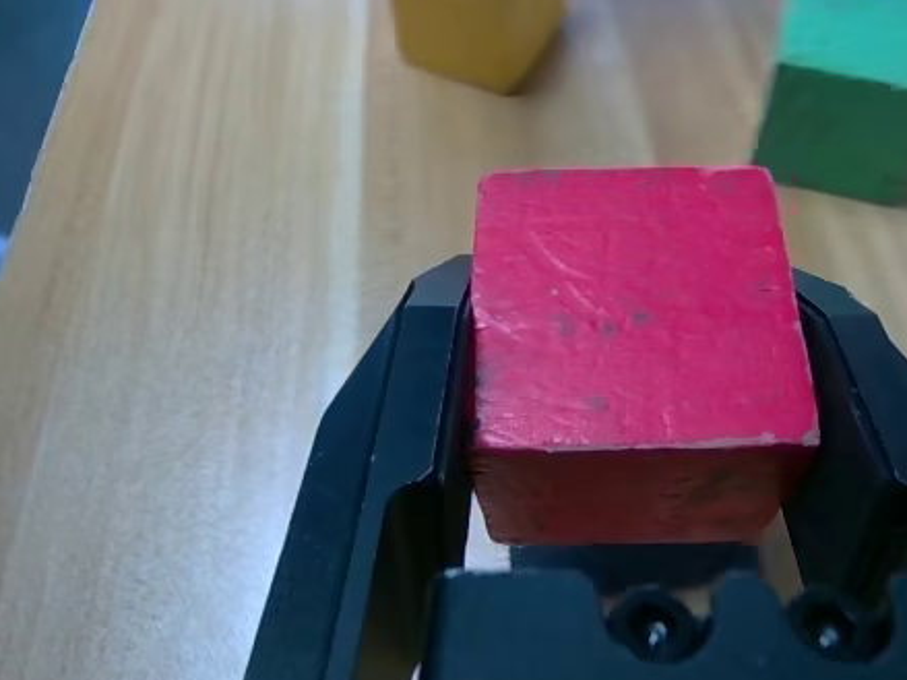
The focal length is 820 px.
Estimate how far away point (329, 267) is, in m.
0.204
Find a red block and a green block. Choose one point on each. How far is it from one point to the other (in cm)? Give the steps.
Red block: at (645, 414), depth ≈ 9.7 cm
Green block: at (864, 46), depth ≈ 18.9 cm
Gap across the image ≈ 9.1 cm
Depth gap = 18.9 - 9.7 = 9.2 cm
Distance = √(gap across the image² + depth gap²) = √(9.1² + 9.2²) = 12.9 cm
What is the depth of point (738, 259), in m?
0.109
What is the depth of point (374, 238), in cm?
20.9
